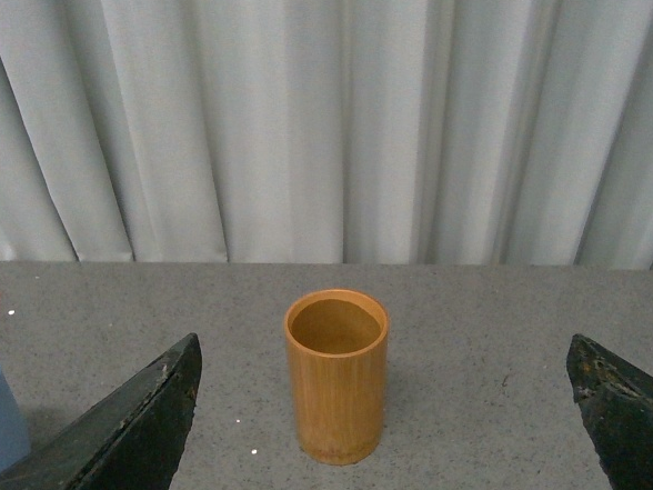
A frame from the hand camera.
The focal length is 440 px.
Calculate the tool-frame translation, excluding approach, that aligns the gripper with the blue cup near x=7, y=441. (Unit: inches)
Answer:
left by 10.4 inches, down by 9.1 inches
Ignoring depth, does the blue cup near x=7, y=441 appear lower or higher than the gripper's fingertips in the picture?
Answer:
lower
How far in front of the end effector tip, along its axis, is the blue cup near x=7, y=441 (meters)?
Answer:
roughly 0.140 meters
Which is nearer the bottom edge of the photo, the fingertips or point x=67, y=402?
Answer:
point x=67, y=402
